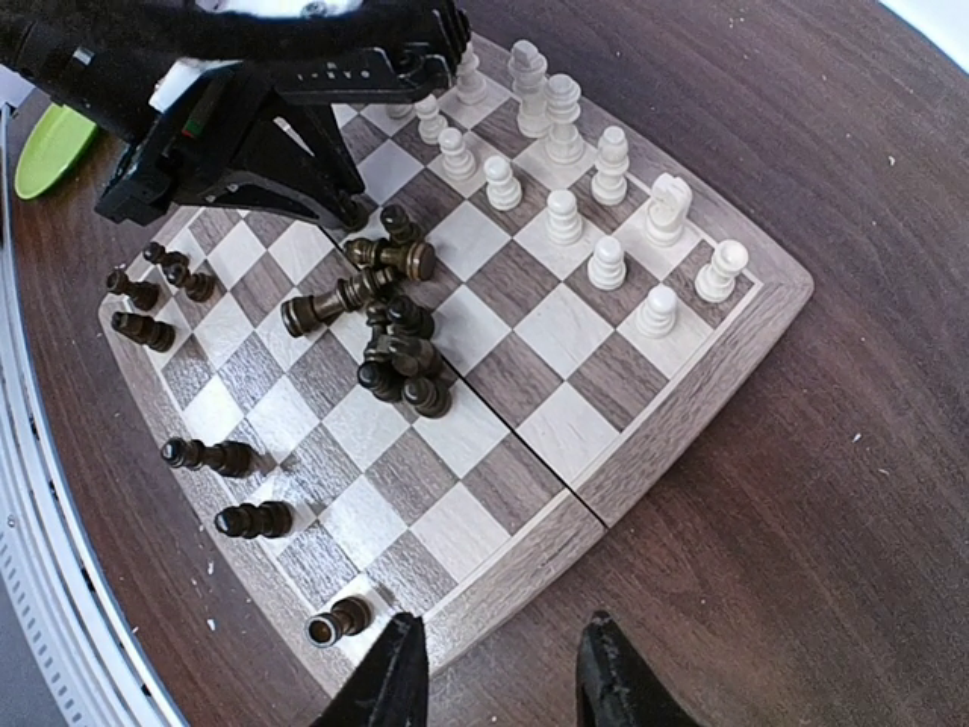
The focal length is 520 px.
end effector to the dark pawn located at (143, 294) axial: 17.3 centimeters.
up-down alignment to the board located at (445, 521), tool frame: Down: 5.2 centimeters.
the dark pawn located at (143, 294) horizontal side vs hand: Left.
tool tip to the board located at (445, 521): 10.9 centimeters.
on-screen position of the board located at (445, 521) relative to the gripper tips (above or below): Above.
